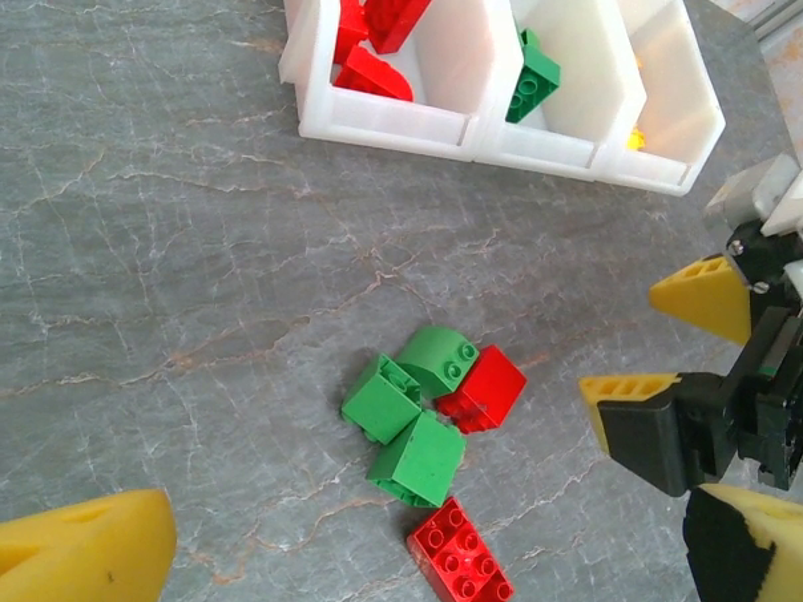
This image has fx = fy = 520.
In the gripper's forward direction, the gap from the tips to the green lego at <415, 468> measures 134 mm.
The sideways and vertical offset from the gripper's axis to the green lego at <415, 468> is 5 mm left and 109 mm down.
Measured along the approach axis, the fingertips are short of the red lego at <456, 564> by 120 mm.
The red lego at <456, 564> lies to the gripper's right.
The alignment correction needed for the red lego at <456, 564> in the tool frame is 17 mm right and 160 mm down.
